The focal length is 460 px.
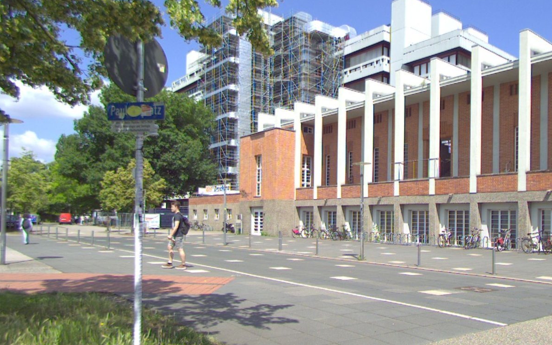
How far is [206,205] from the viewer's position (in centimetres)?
5578

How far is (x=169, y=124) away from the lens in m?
64.8

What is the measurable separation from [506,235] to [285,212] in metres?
20.3

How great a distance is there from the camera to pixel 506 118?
26.9 meters

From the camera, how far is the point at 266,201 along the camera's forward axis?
40049 mm

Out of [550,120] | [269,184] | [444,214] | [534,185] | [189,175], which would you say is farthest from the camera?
[189,175]

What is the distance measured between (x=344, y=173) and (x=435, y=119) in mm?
11473

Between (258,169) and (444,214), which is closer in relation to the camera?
(444,214)

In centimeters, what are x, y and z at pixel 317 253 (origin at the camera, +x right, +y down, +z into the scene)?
(186, 343, 1986)

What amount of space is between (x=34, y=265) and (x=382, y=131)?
27624 millimetres

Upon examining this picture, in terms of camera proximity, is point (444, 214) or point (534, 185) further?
point (444, 214)

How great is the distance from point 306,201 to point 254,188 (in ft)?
19.1

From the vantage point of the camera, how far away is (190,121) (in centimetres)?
7155

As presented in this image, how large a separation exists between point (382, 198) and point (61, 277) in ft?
80.4

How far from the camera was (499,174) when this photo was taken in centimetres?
2440

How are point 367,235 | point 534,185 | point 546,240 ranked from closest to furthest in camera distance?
point 546,240 → point 534,185 → point 367,235

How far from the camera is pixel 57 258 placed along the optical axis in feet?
48.9

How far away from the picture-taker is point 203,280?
32.9ft

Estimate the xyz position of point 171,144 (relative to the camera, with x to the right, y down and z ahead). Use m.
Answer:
(-14.12, -3.61, 65.08)

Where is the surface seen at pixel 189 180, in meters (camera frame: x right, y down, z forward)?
(-12.02, 1.18, 65.91)

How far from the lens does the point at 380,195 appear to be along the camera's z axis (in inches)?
1249

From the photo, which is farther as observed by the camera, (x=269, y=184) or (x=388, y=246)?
(x=269, y=184)

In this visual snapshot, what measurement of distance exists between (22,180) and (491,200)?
35.9m
